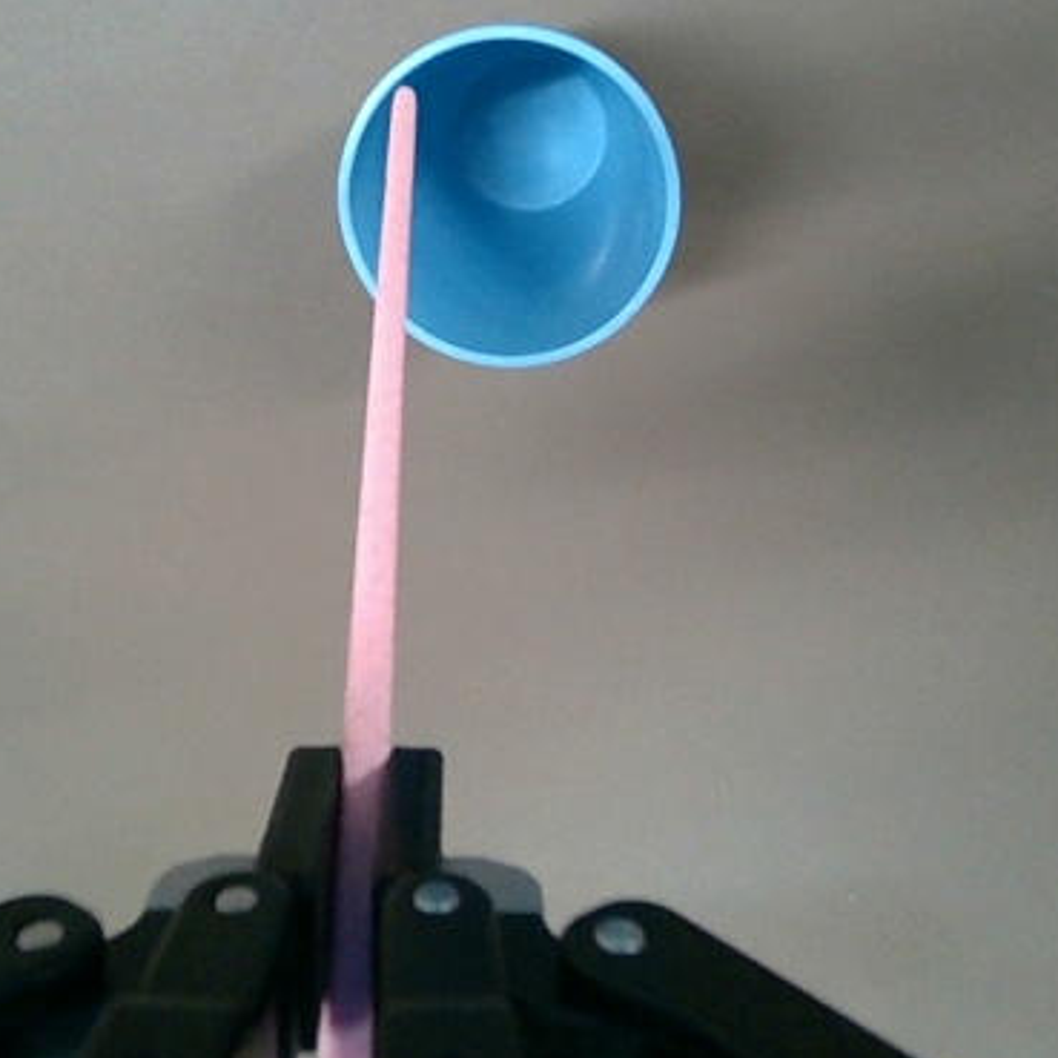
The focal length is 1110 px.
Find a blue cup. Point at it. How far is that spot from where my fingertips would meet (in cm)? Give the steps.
Where the fingertips would meet: pixel (369, 815), depth ≈ 16.4 cm
Blue cup: pixel (546, 164), depth ≈ 34.6 cm
Ahead = object depth - fingertip depth = 34.6 - 16.4 = 18.2 cm
Right of the fingertips ≈ 4.3 cm
Down from the fingertips ≈ -13.7 cm
Straight-line distance = sqrt(ahead^2 + right^2 + down^2) = sqrt(18.2^2 + 4.3^2 + (-13.7)^2) = 23.2 cm
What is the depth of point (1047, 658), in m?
0.400
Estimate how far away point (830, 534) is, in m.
0.392
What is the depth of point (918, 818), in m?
0.434
